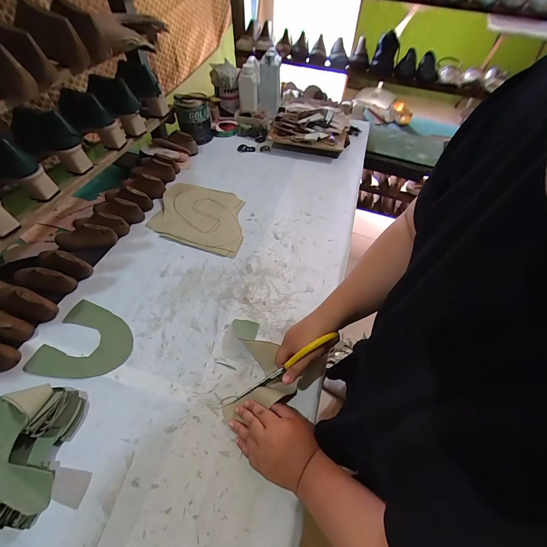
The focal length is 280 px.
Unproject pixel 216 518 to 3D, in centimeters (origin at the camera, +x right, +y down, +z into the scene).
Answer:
(-8.1, 34.7, 39.6)

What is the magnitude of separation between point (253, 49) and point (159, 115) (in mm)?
663

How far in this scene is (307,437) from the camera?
410 millimetres

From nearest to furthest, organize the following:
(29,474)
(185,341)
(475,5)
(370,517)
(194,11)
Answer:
(370,517)
(29,474)
(185,341)
(475,5)
(194,11)

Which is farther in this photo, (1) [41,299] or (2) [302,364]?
(1) [41,299]

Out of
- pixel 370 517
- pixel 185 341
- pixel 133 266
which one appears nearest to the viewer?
pixel 370 517

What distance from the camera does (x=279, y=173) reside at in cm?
88.7

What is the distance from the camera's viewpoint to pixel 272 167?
0.899 meters

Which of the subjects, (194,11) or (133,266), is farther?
(194,11)

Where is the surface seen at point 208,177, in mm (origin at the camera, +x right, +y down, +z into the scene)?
(-194, -286, 836)

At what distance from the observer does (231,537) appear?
0.385m

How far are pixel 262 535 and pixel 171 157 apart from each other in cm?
93.6

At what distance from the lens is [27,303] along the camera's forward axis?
540 mm

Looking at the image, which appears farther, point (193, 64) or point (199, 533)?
point (193, 64)

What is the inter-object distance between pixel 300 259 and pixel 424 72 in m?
0.976

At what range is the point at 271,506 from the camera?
0.402 m

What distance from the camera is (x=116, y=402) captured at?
0.485m

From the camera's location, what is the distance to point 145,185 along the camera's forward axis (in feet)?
2.543

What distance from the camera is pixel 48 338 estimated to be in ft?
1.794

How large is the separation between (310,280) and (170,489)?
451 millimetres

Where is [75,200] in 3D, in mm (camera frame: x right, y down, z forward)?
(-703, -261, 995)

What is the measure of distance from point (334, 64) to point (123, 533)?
1.514 meters

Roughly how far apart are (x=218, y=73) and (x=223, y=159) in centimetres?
35.2
